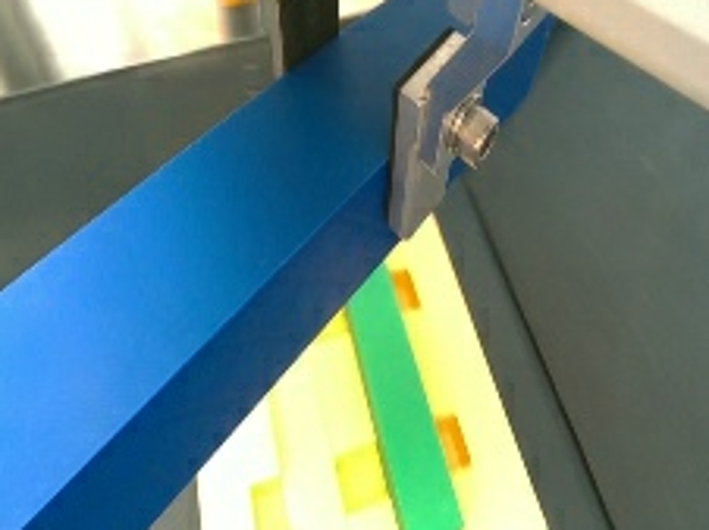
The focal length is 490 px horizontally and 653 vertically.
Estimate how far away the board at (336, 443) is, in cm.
35.4
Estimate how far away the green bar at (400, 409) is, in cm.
34.1
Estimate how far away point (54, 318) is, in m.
0.095
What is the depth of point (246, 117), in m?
0.127
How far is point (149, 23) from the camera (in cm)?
47.2
